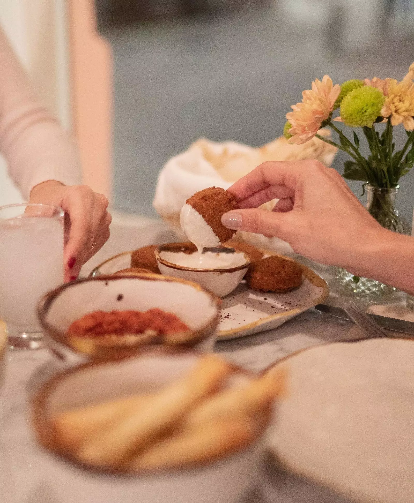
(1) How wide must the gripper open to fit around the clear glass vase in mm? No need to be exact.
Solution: approximately 83 millimetres
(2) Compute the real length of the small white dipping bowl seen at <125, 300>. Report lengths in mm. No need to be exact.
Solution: approximately 141 millimetres
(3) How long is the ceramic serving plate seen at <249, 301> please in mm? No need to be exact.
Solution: approximately 236 millimetres
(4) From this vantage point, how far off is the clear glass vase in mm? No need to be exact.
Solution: approximately 789 millimetres
